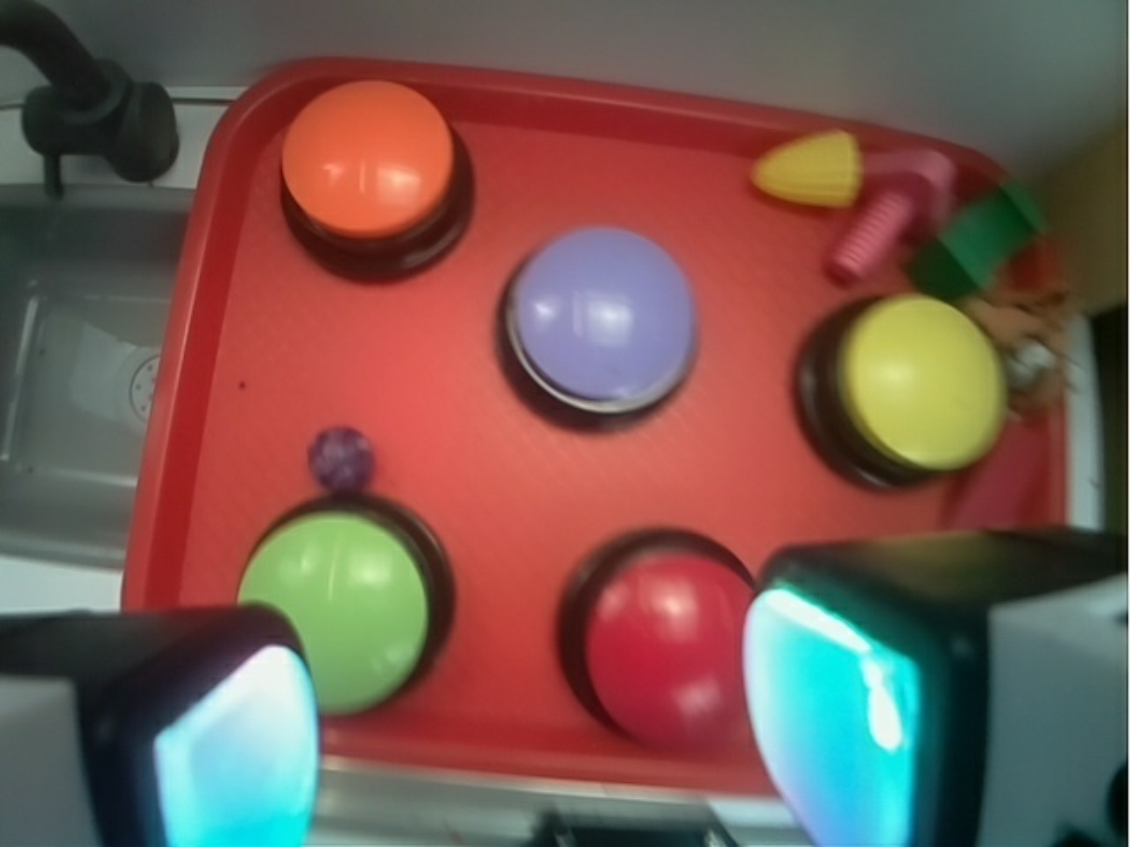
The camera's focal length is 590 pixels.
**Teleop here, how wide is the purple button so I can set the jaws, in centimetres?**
7.5 centimeters

